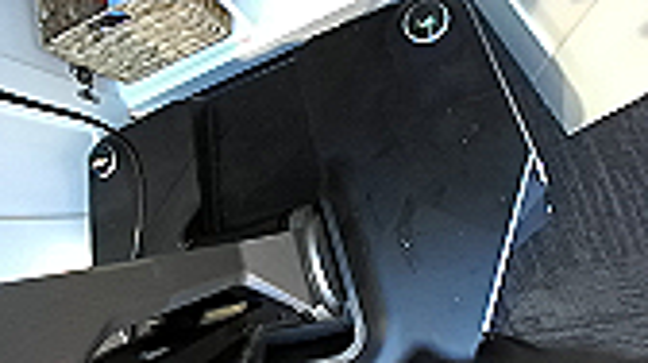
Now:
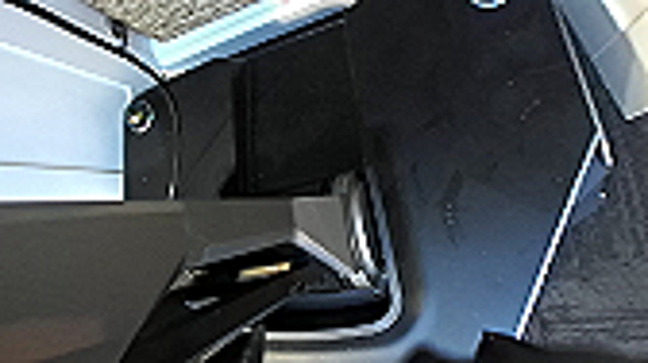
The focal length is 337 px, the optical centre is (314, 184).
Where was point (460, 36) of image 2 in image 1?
[402, 70]
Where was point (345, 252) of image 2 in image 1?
[301, 288]
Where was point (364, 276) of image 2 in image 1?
[324, 309]
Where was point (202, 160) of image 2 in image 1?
[167, 200]
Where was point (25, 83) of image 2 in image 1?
out of view
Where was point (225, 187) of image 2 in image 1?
[190, 226]
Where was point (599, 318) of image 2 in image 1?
[568, 326]
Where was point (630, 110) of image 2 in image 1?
[570, 126]
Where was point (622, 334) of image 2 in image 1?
[590, 339]
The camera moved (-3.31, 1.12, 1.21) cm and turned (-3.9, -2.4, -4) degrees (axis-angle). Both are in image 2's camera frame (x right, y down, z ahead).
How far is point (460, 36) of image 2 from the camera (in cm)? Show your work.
In image 1: (402, 70)
Lens distortion: small
Corrected for the turn = (402, 70) rotated by (3.9, 2.4, 4) degrees = (429, 49)
Parallax in x = 429 − 460 = -31 px
Pixels from centre = 429 − 314 = 115 px
Depth = (focal length × move right − pixels from centre × move ahead) ÷ parallax = (337 × (-3.31) − 115 × 1.21) ÷ (-31) = (-1115.47 − 139.15) ÷ (-31) = -1254.62 ÷ (-31) = 40.5 cm
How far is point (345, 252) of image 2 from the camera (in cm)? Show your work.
In image 1: (301, 288)
Lens distortion: small
Corrected for the turn = (301, 288) rotated by (3.9, 2.4, 4) degrees = (309, 263)
Parallax in x = 309 − 345 = -36 px
Pixels from centre = 309 − 314 = -5 px
Depth = (focal length × move right − pixels from centre × move ahead) ÷ parallax = (337 × (-3.31) − (-5) × 1.21) ÷ (-36) = (-1115.47 − (-6.05)) ÷ (-36) = -1109.42 ÷ (-36) = 30.8 cm
